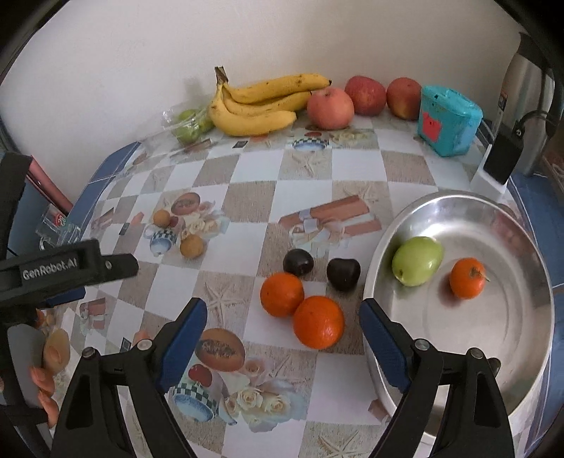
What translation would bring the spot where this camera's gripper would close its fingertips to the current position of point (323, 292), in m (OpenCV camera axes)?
(0.036, 0.008, 0.055)

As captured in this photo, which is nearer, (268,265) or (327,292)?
(327,292)

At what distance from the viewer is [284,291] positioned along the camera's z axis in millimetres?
161

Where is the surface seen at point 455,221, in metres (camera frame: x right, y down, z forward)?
(0.183, -0.021, 0.172)

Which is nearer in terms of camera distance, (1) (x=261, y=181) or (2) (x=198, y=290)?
(2) (x=198, y=290)

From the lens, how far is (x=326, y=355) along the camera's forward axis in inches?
6.15

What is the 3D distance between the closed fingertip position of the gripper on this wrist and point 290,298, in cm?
3.1

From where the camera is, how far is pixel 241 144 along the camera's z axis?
0.32 meters

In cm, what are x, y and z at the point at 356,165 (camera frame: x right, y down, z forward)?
(9.4, -9.7, 24.8)

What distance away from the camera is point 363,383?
137mm

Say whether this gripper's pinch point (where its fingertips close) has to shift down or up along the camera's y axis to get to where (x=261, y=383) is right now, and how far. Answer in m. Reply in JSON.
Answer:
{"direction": "down", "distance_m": 0.083}

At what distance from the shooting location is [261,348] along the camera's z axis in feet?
0.56

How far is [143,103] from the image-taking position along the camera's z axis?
0.41 metres

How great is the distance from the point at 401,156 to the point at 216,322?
0.30 m

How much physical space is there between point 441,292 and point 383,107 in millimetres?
308

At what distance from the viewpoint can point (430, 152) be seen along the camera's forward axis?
0.781 feet

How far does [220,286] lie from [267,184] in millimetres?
136

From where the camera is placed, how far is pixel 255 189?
10.36 inches

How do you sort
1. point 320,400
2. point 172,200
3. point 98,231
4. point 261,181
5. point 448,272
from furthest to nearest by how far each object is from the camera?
point 98,231
point 172,200
point 261,181
point 448,272
point 320,400

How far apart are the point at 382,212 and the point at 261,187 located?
146mm

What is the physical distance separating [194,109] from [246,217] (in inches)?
14.33

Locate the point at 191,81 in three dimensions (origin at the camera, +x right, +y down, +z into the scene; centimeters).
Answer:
(-21.0, -37.6, 37.1)

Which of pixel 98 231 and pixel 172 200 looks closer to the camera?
pixel 172 200

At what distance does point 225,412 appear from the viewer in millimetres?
143

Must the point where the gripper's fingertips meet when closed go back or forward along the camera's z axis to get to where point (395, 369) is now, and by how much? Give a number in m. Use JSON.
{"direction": "back", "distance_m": 0.064}

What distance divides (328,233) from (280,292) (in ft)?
0.27

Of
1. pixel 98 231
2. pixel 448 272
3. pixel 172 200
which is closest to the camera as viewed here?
pixel 448 272
